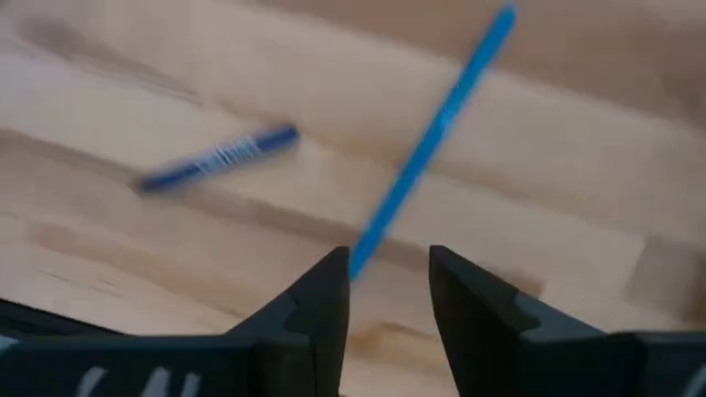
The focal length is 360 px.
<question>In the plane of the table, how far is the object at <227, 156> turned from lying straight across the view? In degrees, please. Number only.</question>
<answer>21</answer>
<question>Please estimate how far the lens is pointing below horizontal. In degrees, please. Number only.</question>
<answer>78</answer>
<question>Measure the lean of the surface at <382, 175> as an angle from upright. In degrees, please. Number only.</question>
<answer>90</answer>
